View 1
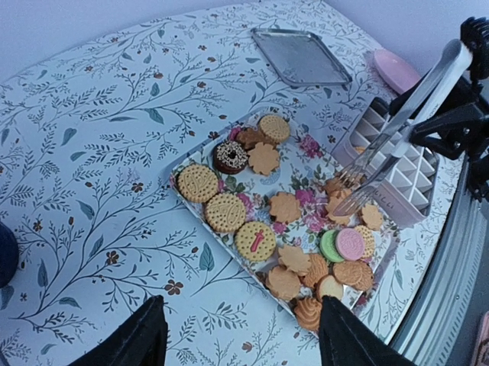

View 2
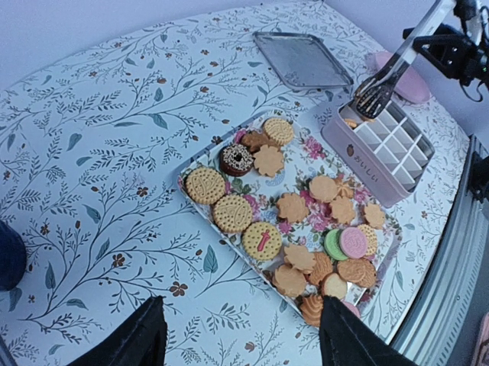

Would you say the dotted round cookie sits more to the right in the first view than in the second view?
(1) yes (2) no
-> (2) no
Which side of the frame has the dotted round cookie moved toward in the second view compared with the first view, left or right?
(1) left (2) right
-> (2) right
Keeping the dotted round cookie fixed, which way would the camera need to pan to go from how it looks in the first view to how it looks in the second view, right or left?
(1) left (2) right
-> (1) left
